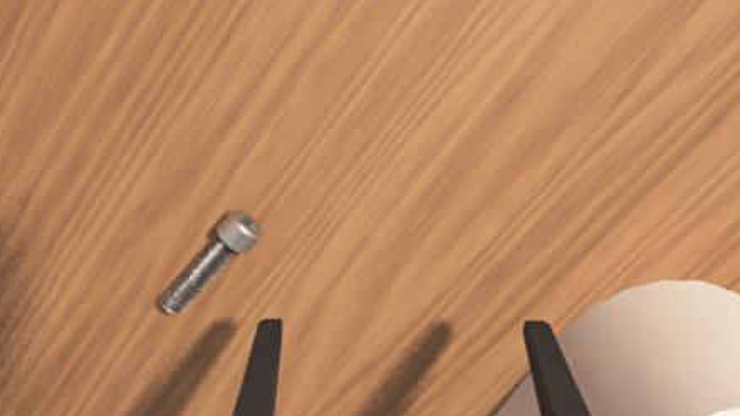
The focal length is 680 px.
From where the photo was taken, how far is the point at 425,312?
0.566 feet

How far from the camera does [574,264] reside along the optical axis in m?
0.169

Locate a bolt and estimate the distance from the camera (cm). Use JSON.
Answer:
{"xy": [213, 257], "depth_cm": 15.5}

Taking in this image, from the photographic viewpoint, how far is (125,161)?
15.2cm

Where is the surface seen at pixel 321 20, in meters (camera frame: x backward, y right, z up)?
(-0.143, -0.010, 0.039)

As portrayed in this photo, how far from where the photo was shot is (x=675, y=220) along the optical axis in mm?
166

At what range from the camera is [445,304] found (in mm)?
172

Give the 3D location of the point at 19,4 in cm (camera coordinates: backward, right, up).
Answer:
(-13.8, -7.1, 4.1)

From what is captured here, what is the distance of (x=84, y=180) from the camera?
6.04 inches

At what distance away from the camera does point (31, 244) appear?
0.159 meters

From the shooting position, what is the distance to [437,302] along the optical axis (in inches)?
6.75
